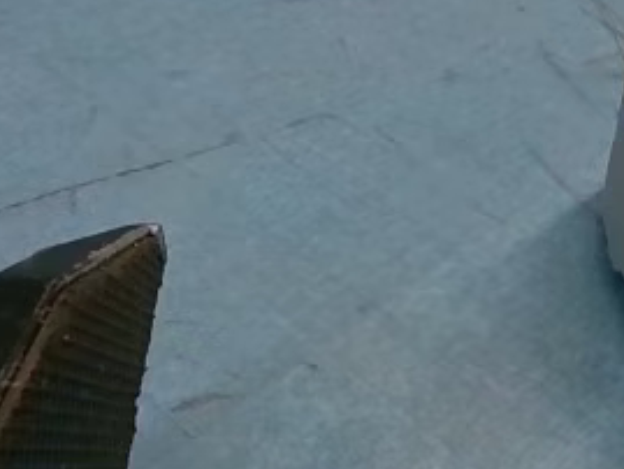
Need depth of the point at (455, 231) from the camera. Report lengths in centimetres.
Somewhere near 16.1 cm.
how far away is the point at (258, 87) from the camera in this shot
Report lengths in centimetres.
Roughly 19.8 cm from the viewpoint.
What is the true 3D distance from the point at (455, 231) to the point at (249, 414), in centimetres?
Around 5.3 cm, point to point.
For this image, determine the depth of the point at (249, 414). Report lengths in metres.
0.130 m, roughly.
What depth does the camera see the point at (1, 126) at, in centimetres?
It's 18.5 cm away.
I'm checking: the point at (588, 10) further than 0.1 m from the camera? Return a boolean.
True
